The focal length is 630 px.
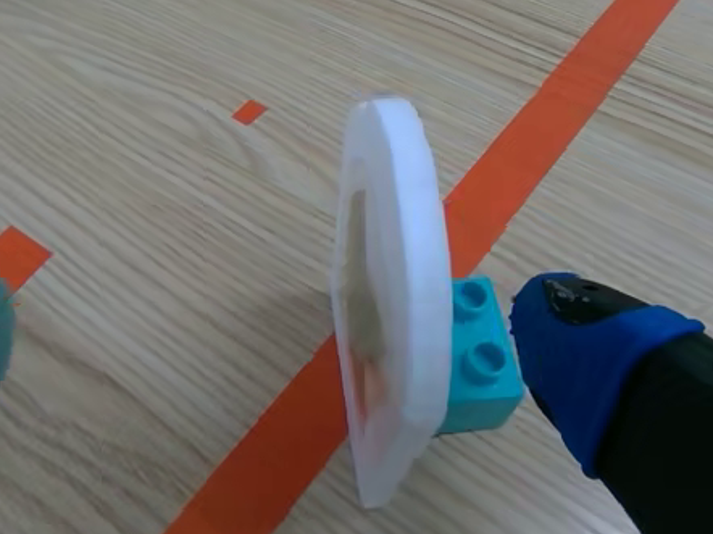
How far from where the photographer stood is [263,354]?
6.38 inches

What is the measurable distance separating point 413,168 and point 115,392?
0.110m

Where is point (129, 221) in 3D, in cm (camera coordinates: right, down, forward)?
(-6.8, -1.4, 18.6)

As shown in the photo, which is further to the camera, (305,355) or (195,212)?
(195,212)

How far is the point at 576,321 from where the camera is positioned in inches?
3.77

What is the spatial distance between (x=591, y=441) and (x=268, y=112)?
0.155 m

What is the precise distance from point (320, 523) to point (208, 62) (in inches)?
6.43

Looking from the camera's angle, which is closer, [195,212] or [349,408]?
[349,408]

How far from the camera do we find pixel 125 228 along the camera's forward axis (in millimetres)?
184

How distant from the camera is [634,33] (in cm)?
23.4

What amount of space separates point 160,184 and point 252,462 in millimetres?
93

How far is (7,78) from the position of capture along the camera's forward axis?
0.222 meters

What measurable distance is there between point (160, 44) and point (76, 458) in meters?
0.155

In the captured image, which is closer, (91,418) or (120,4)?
(91,418)

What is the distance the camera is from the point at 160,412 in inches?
6.02

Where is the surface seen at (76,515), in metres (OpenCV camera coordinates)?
(-0.064, 0.057, 0.139)

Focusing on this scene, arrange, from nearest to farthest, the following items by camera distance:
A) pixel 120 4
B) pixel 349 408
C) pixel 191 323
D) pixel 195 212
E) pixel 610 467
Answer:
pixel 610 467 → pixel 349 408 → pixel 191 323 → pixel 195 212 → pixel 120 4

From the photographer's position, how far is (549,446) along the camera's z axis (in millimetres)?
149

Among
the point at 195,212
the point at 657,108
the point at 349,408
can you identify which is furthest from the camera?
the point at 657,108

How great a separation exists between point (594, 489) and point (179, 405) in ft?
0.326

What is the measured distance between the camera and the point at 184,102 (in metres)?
0.214

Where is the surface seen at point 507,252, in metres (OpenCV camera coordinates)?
(0.042, -0.004, 0.180)

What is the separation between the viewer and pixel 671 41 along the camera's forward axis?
23.2 cm
